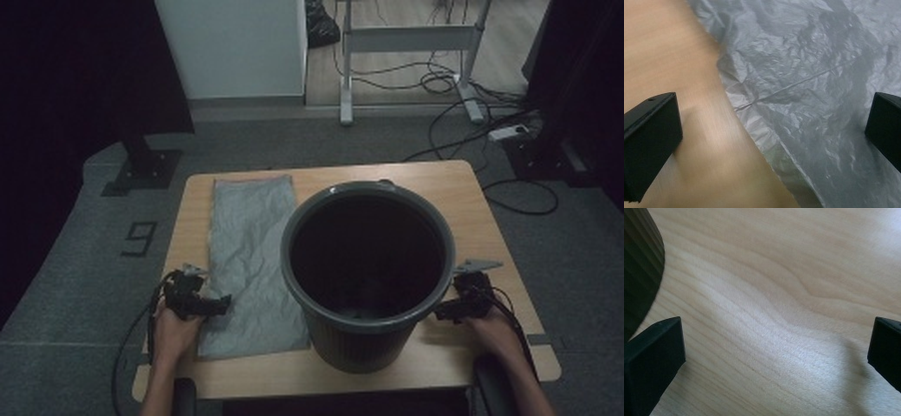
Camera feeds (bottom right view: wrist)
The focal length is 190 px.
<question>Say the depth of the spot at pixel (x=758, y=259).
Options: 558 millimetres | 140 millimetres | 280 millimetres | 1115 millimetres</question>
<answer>140 millimetres</answer>
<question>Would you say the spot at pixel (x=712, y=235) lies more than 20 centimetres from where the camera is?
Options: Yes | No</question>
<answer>No</answer>
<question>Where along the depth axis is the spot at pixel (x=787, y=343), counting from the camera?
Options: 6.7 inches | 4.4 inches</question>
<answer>4.4 inches</answer>
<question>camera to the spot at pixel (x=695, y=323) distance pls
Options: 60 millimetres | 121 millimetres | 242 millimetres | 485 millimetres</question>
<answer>121 millimetres</answer>
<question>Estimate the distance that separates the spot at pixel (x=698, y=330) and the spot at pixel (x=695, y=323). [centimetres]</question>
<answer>0.6 centimetres</answer>
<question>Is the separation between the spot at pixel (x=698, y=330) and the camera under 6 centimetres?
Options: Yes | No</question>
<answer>No</answer>
